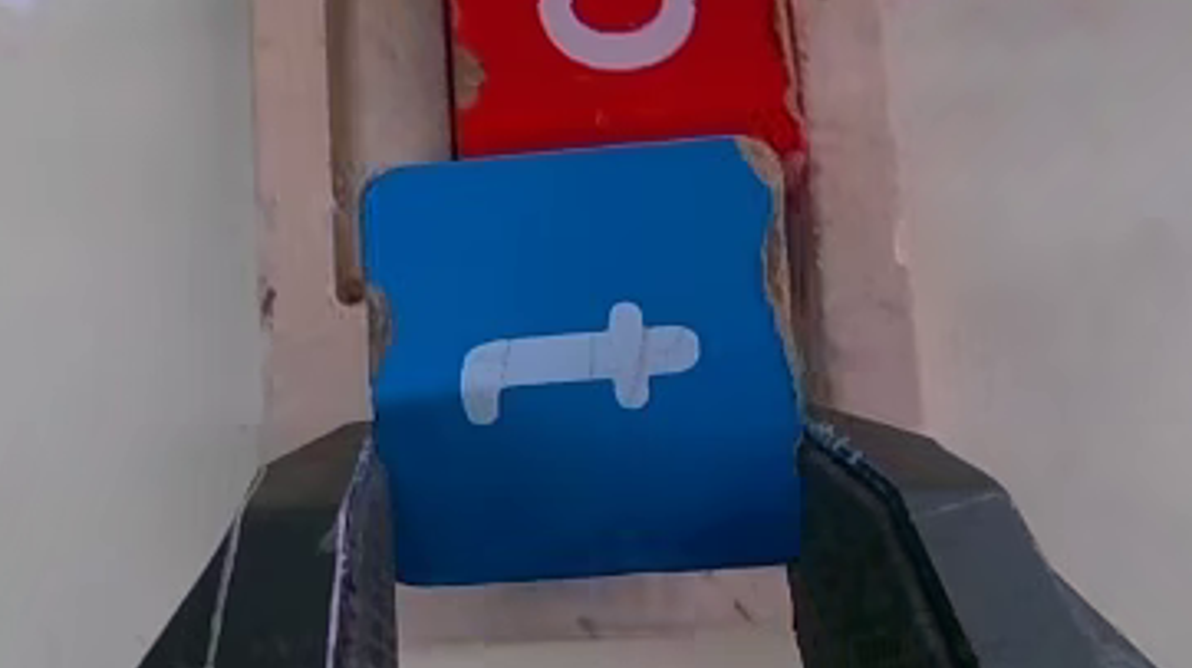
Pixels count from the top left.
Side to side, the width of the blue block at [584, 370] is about 0.029 m.
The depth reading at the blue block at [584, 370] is 0.091 m.
